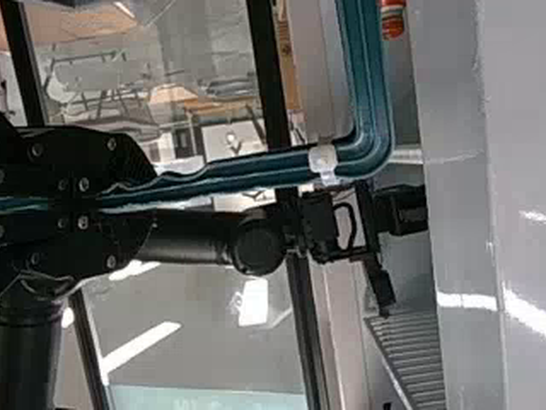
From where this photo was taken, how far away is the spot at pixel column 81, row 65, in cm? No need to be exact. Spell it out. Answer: Seventy-four centimetres.
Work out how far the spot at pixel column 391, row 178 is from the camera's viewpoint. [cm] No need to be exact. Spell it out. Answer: Sixty-two centimetres.
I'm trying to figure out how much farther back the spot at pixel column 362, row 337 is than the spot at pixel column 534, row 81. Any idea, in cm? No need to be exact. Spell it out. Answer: Fifty-six centimetres.
